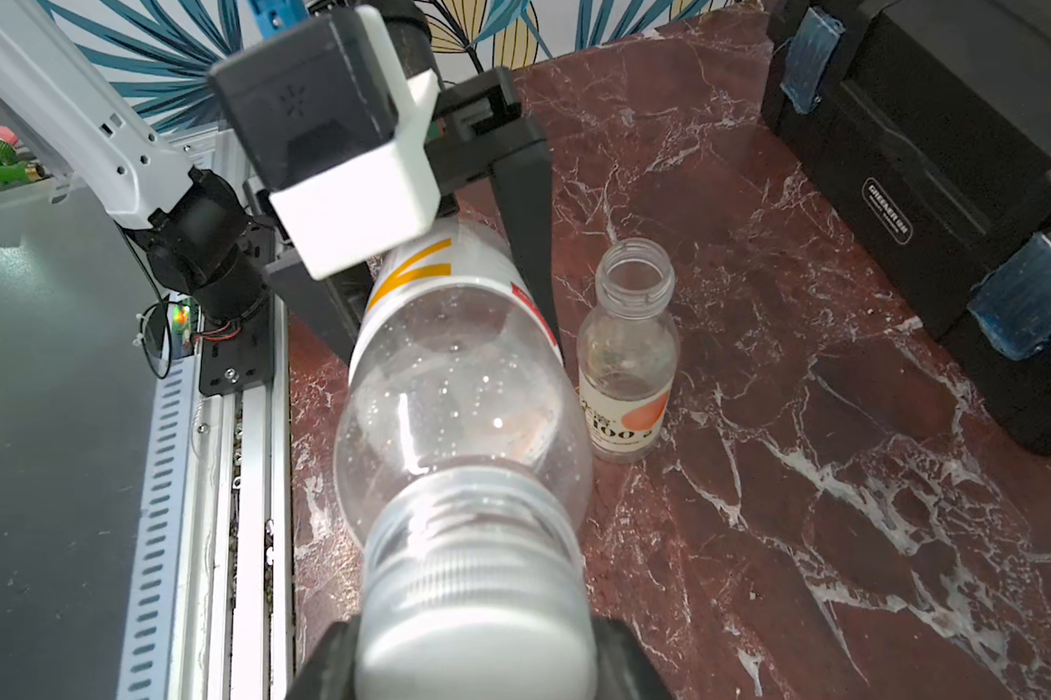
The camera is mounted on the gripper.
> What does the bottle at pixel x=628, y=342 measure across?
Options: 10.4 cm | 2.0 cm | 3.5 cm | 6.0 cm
6.0 cm
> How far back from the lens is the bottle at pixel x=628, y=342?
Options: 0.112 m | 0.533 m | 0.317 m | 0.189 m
0.317 m
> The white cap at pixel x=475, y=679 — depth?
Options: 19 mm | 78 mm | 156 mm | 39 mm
78 mm
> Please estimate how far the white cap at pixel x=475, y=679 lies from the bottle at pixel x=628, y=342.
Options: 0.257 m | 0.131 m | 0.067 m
0.257 m
